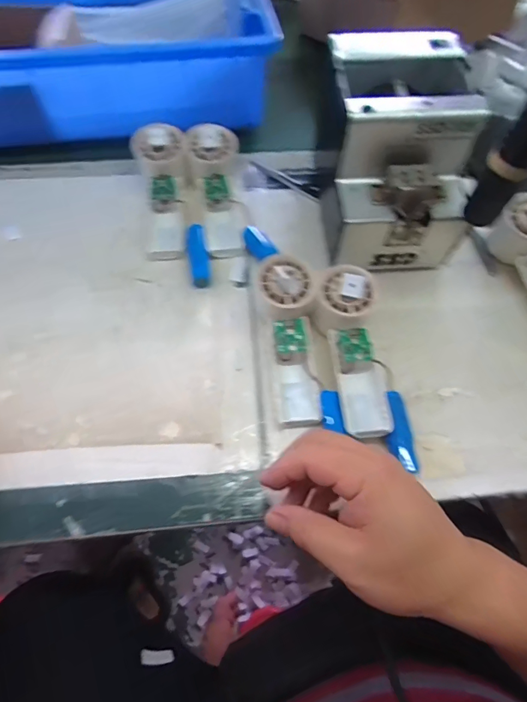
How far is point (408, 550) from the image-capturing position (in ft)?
0.76

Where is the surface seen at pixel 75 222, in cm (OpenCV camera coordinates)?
(-22.1, -15.1, 48.6)

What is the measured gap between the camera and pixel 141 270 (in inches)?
17.84

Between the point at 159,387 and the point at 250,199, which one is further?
the point at 250,199

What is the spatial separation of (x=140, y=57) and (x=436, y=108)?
332 mm

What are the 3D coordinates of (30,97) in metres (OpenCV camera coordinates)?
(-0.270, -0.294, 0.479)

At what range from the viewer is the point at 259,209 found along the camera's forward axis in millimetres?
510

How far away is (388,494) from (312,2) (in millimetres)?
723

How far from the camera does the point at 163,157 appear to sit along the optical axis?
469mm

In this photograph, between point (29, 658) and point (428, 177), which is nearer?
point (428, 177)

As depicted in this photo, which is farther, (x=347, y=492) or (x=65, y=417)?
(x=65, y=417)

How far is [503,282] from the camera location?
452mm

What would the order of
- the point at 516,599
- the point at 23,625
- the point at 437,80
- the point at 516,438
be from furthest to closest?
the point at 23,625 > the point at 437,80 > the point at 516,438 > the point at 516,599

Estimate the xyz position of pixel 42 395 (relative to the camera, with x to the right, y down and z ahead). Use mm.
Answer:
(-208, 42, 388)

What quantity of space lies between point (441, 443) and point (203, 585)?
78.7cm

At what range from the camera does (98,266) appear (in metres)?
0.45

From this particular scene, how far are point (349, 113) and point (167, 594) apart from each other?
99.2cm

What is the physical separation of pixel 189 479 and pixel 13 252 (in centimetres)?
32.9

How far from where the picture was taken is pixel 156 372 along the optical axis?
407mm

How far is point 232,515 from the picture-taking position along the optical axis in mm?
347

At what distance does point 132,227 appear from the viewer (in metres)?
0.47

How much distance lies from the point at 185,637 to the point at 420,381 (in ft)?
2.75

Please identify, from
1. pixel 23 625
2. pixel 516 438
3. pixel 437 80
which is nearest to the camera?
pixel 516 438
